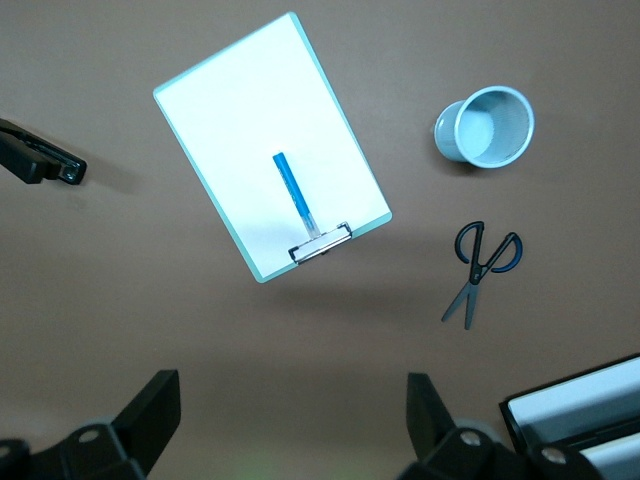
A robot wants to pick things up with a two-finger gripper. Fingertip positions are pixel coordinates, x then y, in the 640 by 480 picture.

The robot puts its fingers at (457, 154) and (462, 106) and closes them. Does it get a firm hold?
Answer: No

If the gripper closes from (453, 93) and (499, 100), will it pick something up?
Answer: No

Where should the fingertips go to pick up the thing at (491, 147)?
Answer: [[458, 168], [461, 91]]

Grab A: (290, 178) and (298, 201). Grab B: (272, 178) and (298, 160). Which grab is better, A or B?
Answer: B

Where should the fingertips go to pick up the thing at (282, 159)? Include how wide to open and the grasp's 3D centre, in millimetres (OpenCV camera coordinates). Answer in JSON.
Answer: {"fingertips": [[281, 196], [307, 184]], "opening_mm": 39, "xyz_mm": [-39, -72, 546]}

